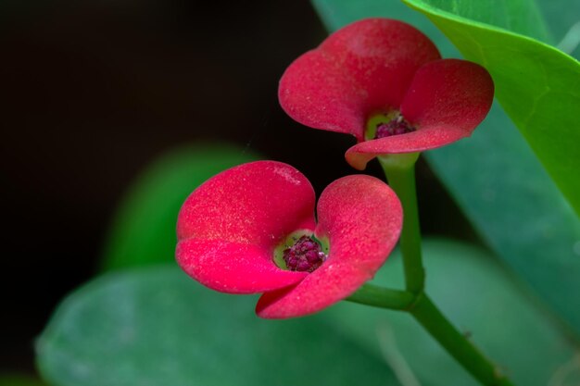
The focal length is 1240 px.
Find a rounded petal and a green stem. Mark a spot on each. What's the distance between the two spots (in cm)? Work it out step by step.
Rounded petal: at (354, 74), depth ≈ 11.7 cm
Green stem: at (410, 217), depth ≈ 11.7 cm
Difference in the image plane ≈ 1.5 cm
Depth difference = 11.7 - 11.7 = 0.0 cm
Distance = √(difference in the image plane² + depth difference²) = √(1.5² + 0.0²) = 1.5 cm
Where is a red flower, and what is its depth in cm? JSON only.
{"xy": [274, 230], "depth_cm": 11.1}
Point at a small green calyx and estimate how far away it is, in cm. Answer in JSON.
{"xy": [300, 253], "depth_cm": 11.2}
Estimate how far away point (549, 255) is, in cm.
15.0
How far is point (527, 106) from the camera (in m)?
0.115
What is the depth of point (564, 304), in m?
0.147
